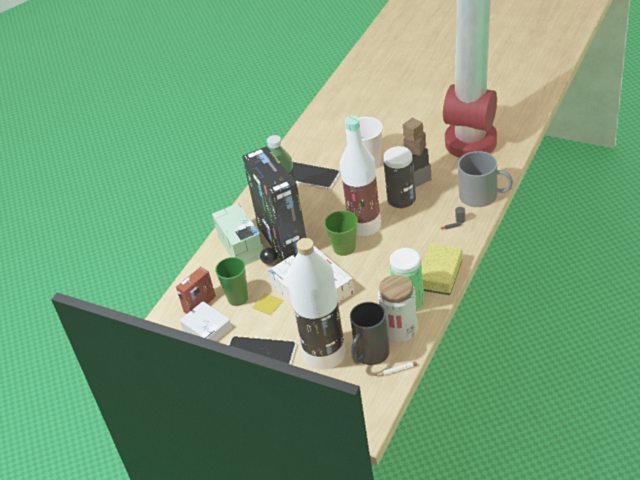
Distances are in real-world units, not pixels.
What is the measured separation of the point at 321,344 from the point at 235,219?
17.18 inches

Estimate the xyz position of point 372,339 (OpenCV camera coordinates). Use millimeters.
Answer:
(103, 195, 2005)

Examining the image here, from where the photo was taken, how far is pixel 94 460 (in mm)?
2854

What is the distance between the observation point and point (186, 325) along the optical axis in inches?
85.02

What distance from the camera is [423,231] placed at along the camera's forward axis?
2.32 meters

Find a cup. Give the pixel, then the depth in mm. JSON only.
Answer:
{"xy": [342, 232], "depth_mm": 2234}

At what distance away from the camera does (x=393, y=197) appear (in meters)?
2.36

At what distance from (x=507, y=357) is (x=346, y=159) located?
3.339 ft

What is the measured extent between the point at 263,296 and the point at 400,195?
0.40m

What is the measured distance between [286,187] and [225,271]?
0.23m

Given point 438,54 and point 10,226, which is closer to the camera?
point 438,54

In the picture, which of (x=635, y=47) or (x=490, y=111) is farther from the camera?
(x=635, y=47)

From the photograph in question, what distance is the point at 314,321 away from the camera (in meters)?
1.97

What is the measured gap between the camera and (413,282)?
6.847 ft

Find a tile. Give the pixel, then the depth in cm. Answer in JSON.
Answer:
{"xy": [267, 304], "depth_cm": 221.1}

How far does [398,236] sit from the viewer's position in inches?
91.30

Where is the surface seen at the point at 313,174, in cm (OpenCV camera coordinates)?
(-1.6, -16.0, 249.9)

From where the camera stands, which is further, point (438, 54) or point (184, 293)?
point (438, 54)

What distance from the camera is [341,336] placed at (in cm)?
204.1
